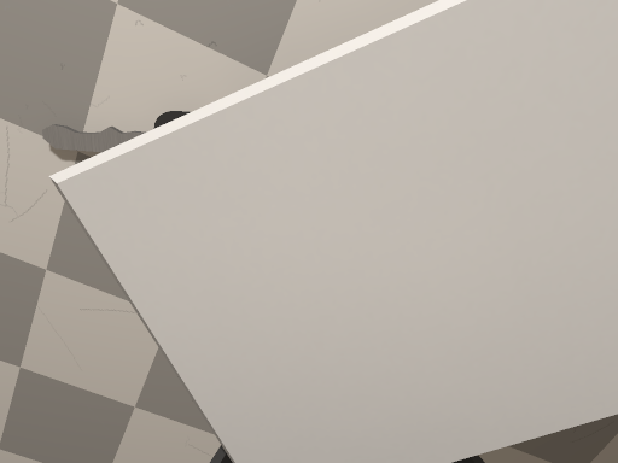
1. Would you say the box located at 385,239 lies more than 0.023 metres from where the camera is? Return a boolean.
True
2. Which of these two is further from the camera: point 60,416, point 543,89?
Point 60,416 is further.
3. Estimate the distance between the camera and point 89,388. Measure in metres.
Maybe 0.154 metres.
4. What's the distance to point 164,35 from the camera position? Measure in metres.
0.113 metres from the camera.
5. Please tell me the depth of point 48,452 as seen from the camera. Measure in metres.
About 0.165 metres.
